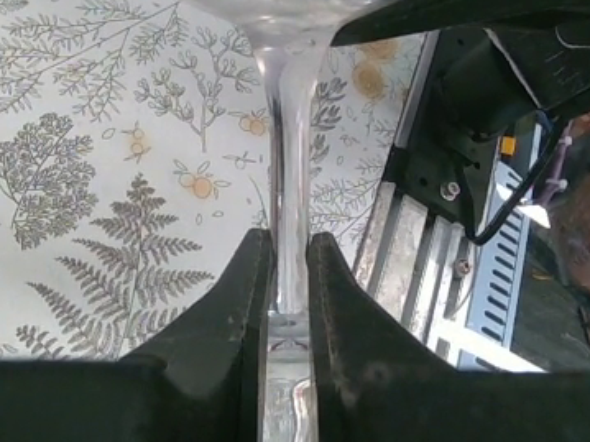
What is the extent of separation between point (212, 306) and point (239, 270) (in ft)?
0.06

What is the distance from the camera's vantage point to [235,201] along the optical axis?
0.38 metres

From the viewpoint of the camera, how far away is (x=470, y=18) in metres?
0.13

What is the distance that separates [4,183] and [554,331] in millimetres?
396

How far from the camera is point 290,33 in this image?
120mm

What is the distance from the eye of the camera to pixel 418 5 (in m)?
0.13

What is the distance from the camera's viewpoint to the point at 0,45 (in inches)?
13.45

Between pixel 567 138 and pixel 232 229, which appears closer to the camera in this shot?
pixel 232 229

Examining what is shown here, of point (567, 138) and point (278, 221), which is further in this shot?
point (567, 138)

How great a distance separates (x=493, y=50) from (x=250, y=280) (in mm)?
372

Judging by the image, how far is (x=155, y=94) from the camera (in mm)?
377

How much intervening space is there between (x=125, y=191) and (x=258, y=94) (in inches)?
4.44

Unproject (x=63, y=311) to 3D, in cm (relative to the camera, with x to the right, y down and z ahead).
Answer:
(-11.4, 4.4, 32.0)

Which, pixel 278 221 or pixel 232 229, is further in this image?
pixel 232 229

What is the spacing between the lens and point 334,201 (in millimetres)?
415

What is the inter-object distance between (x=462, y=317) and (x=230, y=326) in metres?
0.37

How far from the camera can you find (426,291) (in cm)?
42.7

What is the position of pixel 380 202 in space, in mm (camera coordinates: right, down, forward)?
(58, -13, 432)

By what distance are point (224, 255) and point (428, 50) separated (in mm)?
247

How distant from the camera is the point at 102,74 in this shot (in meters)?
0.36

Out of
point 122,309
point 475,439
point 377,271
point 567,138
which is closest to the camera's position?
point 475,439

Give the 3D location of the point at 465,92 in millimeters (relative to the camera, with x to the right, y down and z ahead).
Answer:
(123, -93, 454)

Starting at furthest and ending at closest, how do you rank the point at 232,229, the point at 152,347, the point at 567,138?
the point at 567,138 > the point at 232,229 > the point at 152,347
